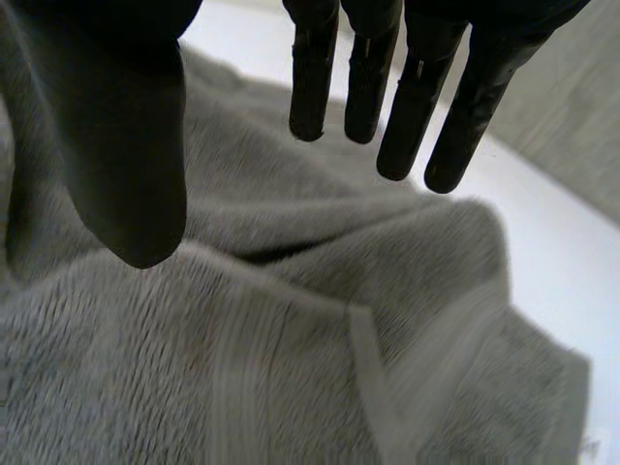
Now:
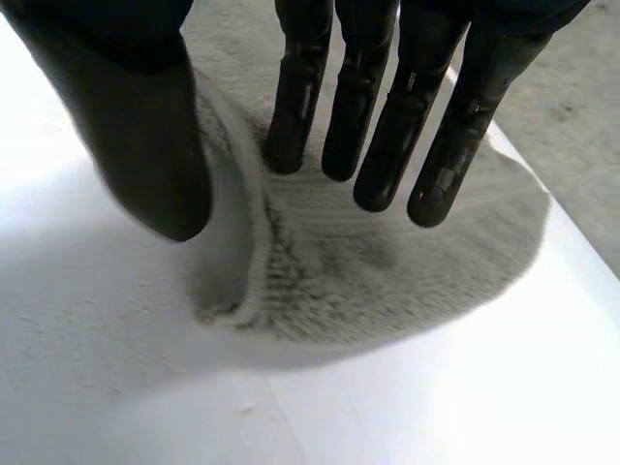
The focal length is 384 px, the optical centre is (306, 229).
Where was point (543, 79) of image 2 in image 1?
out of view
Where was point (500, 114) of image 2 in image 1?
[612, 212]
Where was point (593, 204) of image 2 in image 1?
out of view
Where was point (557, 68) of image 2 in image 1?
out of view
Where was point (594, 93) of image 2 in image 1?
out of view
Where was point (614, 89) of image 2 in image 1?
out of view
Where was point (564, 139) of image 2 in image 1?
out of view
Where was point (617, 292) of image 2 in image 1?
out of view
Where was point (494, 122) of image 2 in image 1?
[607, 220]
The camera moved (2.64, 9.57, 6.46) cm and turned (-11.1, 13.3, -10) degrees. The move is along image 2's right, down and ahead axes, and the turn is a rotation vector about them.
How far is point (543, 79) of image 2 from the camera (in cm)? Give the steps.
Same point in image 1: out of view, so can't triangulate
Estimated depth: about 51.0 cm
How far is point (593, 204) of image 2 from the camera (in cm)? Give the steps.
Same point in image 1: out of view, so can't triangulate
Estimated depth: about 50.1 cm
